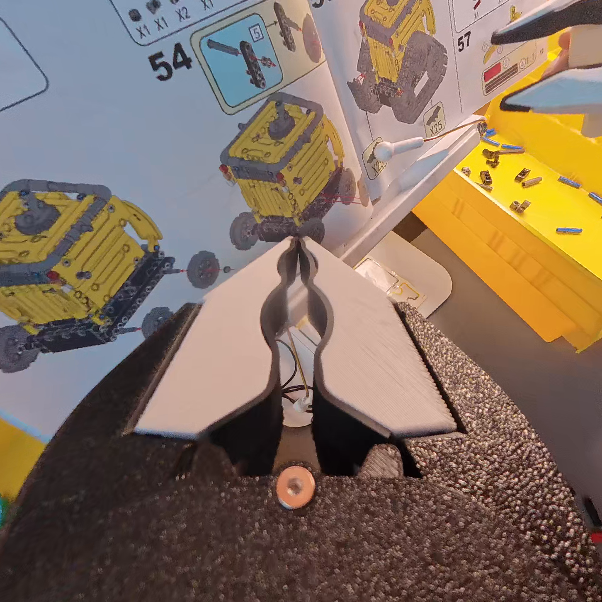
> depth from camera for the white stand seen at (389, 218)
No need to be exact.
18cm
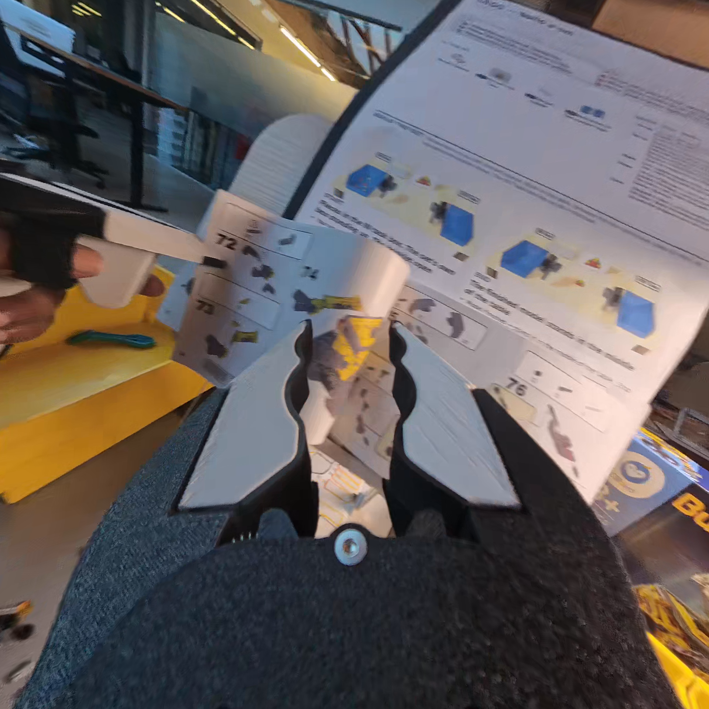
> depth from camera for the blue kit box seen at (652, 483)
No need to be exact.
29cm
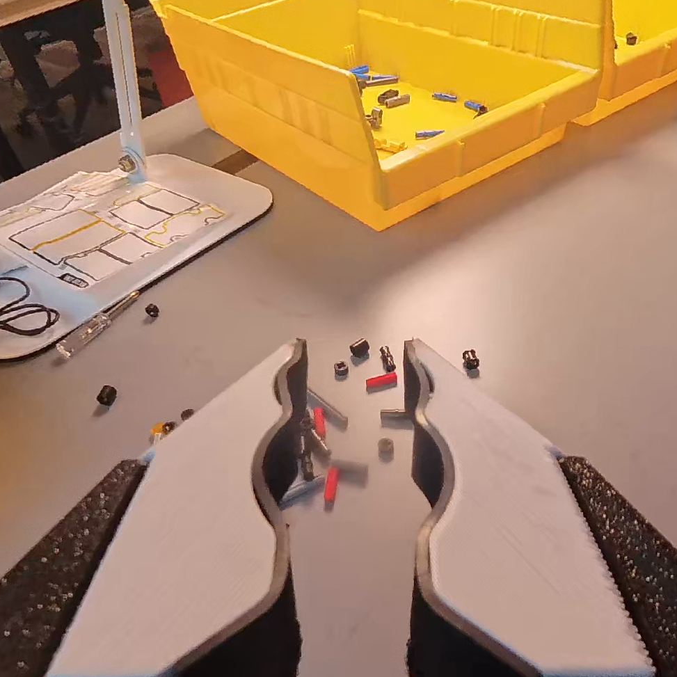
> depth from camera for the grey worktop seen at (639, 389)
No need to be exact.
26cm
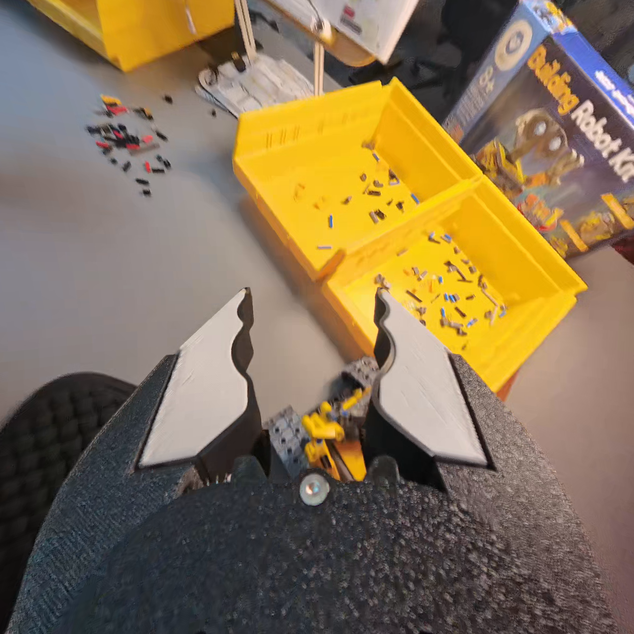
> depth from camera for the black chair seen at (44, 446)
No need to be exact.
24cm
